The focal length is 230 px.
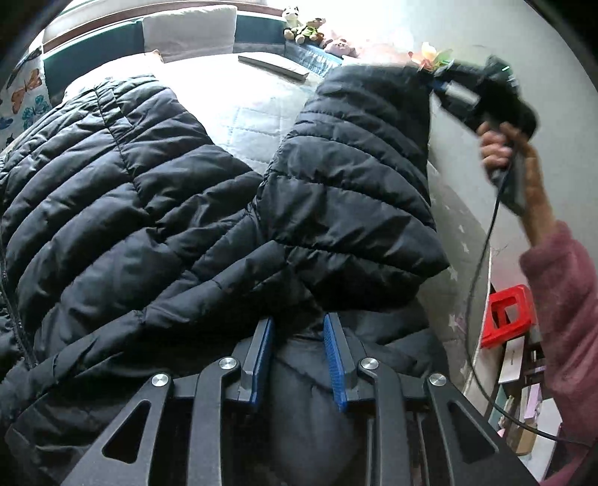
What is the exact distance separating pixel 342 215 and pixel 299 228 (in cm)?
2.6

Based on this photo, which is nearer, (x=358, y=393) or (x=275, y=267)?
(x=358, y=393)

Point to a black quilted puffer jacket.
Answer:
(142, 193)

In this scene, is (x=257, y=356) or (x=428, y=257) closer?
(x=257, y=356)

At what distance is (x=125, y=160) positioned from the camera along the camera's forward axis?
11.7 centimetres

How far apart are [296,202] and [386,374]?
0.101 meters

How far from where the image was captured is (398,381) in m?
0.067

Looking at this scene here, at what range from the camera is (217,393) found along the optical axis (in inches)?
2.49

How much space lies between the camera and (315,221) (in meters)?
0.129

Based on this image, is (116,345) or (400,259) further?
(400,259)

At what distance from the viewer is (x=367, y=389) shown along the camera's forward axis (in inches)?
2.76

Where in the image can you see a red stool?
(508, 313)

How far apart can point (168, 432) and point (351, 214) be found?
135mm

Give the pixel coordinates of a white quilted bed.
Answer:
(242,112)

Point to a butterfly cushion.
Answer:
(25, 97)

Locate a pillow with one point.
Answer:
[187,34]

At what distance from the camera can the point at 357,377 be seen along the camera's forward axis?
2.97 inches

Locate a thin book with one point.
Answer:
(272, 65)

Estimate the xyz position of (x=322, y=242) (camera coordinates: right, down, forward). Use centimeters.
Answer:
(1.3, -0.8, 12.7)

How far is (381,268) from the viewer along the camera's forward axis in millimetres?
128

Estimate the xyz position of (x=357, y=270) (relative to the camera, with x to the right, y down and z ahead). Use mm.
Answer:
(33, 8, 127)

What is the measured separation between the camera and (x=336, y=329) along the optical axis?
105 millimetres
